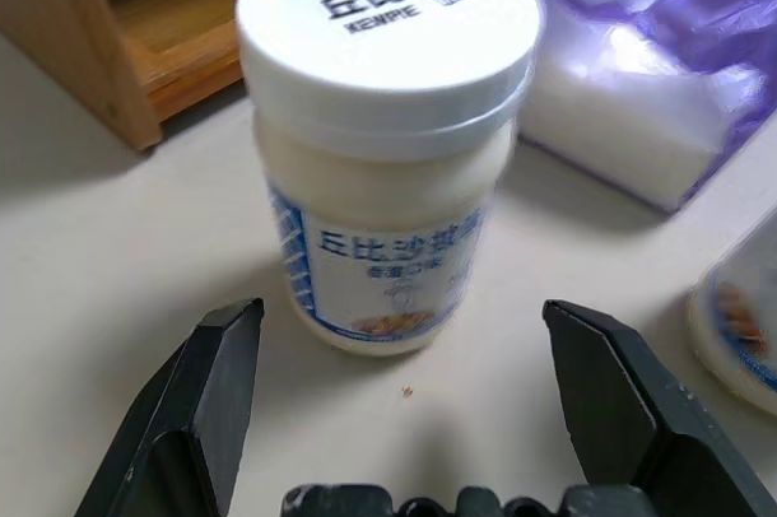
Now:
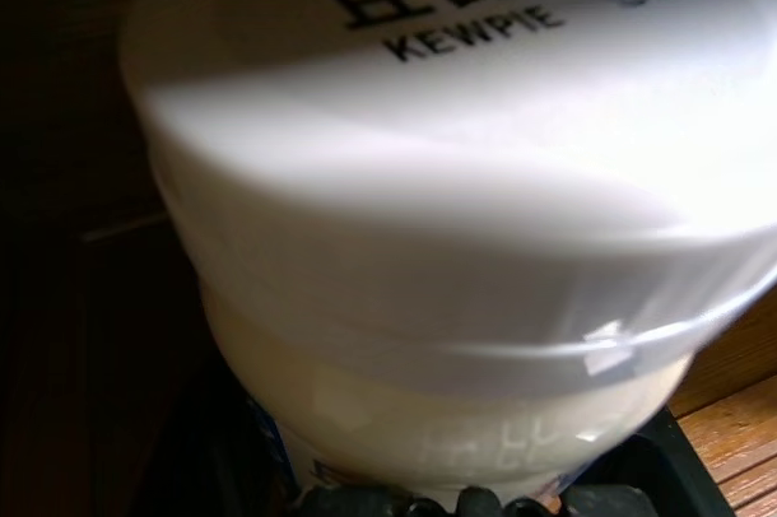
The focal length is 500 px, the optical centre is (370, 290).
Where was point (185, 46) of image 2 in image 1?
out of view
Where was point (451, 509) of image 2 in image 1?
on the gripper
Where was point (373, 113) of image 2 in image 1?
out of view
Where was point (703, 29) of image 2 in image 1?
out of view
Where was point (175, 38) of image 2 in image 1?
out of view
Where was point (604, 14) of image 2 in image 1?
out of view
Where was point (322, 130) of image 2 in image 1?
out of view
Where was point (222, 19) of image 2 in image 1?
out of view
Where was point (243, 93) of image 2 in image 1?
out of view
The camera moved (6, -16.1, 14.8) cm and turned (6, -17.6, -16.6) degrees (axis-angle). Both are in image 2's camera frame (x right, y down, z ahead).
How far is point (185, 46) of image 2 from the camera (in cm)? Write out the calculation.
Match in image 1: out of view, so can't triangulate
Depth by eye ≈ 5.7 cm
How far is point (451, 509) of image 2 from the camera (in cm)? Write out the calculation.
Match in image 1: it moves with the camera, so can't triangulate
Depth by eye ≈ 6.4 cm
